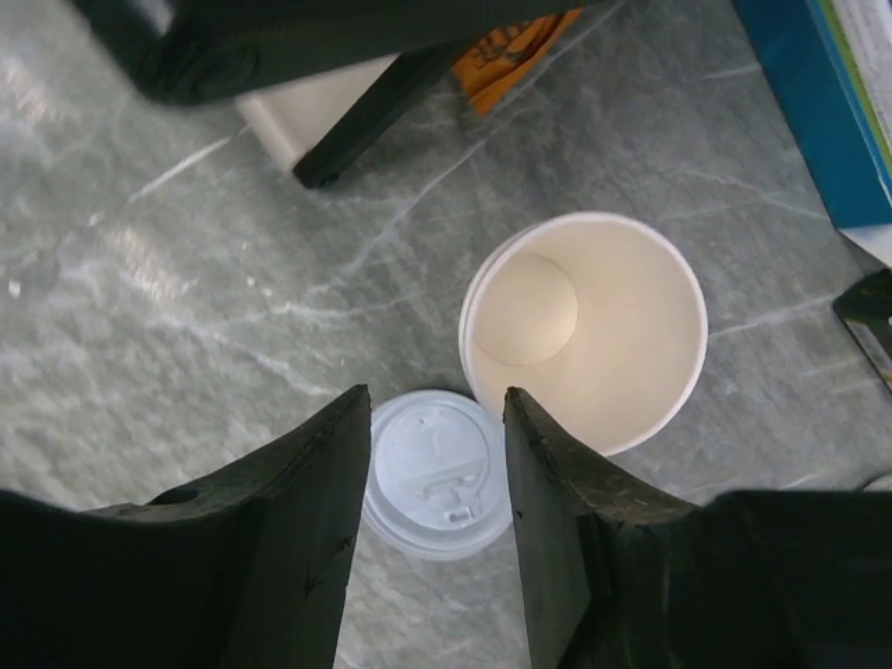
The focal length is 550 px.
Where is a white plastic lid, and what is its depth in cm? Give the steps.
Location: (438, 502)
Endpoints: (437, 390), (437, 559)
Size in pixels = 559 - 390 = 169 px
Physical size ≈ 9.1 cm
Depth = focal length * physical size / size in pixels = 550 * 9.1 / 169 = 29.6 cm
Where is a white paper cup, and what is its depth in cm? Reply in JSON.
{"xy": [583, 312], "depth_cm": 29.5}
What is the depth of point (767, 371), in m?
0.341
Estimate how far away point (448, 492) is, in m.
0.303
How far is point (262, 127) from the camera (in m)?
0.268
